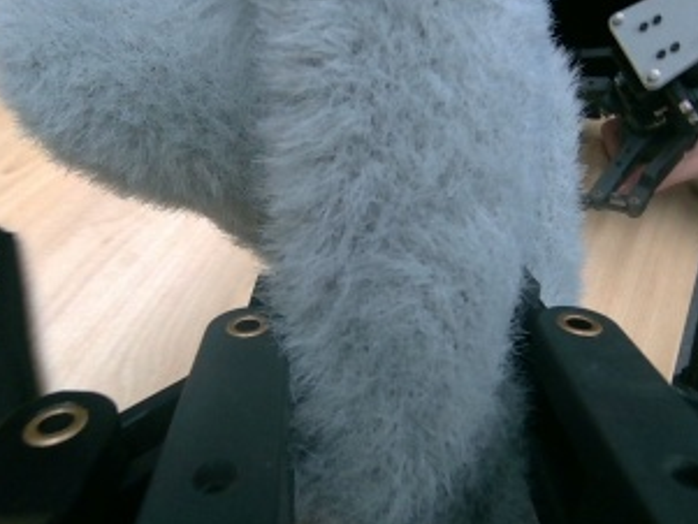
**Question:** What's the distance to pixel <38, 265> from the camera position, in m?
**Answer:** About 0.278m.

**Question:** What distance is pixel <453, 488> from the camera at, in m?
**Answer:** About 0.074m.

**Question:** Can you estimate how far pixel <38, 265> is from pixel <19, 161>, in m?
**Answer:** 0.073m or so.

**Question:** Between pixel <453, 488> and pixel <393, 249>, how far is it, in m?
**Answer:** That's roughly 0.036m.

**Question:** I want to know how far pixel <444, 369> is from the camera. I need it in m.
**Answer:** It's roughly 0.073m from the lens.

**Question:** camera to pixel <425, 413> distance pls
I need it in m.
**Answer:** Somewhere near 0.073m.

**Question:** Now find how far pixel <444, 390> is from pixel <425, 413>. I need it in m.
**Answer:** The distance is about 0.004m.

